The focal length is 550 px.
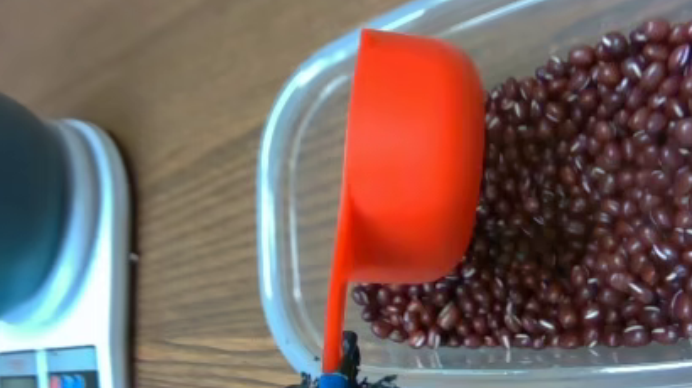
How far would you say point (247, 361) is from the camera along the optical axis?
282 mm

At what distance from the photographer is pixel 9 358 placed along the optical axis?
0.391m

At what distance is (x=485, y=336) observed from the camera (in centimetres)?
18.5

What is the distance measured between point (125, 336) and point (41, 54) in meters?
0.303

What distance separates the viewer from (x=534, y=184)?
0.183 meters

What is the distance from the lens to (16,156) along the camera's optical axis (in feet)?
1.005

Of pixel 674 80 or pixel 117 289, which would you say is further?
pixel 117 289

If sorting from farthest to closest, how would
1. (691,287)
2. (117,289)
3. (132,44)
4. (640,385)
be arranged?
(132,44)
(117,289)
(691,287)
(640,385)

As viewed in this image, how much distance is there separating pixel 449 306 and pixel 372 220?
9.4 centimetres

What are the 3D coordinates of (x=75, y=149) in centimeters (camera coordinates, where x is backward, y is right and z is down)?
(-35.1, -17.3, -2.8)

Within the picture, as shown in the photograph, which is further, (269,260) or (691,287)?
(269,260)

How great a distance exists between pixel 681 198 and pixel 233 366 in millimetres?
224

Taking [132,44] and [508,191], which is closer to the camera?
[508,191]

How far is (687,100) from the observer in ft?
0.491

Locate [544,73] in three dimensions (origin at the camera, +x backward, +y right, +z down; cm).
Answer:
(-18.0, 6.5, -3.9)

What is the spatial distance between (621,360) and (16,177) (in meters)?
0.306

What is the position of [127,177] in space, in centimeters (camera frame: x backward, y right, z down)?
(-37.8, -15.0, -1.1)

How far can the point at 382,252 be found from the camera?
4.44 inches

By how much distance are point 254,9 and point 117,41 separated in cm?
15.0

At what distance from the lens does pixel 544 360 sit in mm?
170

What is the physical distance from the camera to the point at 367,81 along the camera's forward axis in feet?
0.364

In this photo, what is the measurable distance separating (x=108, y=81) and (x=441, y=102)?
37.1cm

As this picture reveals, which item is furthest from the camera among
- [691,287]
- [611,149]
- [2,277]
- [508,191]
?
[2,277]
